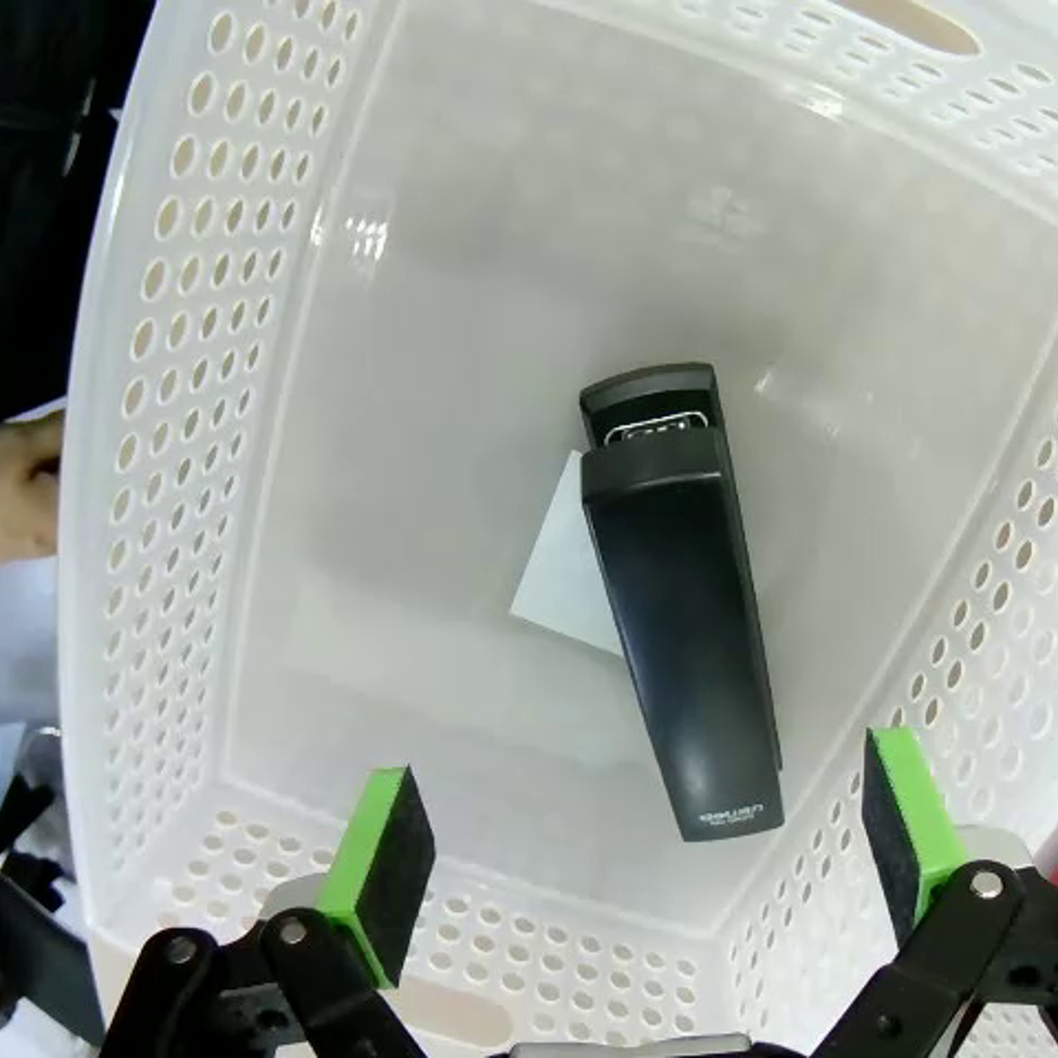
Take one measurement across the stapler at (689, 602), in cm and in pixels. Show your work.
True size ≈ 2.9 cm
Edges: (612, 616), (755, 591)
Size in pixels = sqrt((755 - 612)^2 + (616 - 591)^2) = 145 px
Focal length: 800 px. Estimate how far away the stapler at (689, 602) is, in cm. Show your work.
Distance = focal length * true size / size in pixels = 800 * 2.9 / 145 = 16.0 cm
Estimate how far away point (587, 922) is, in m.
0.26
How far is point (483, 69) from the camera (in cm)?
16.4
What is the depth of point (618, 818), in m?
0.24
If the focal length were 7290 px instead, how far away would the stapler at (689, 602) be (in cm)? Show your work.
Distance = focal length * true size / size in pixels = 7290 * 2.9 / 145 = 145.8 cm
